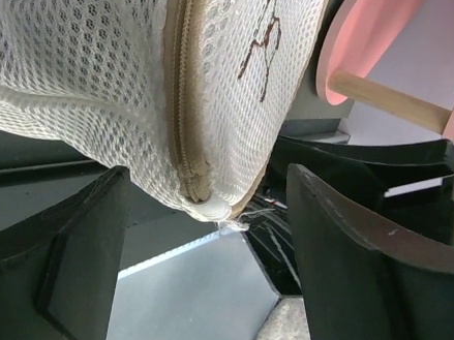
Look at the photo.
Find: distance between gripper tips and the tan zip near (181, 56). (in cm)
5.1 centimetres.

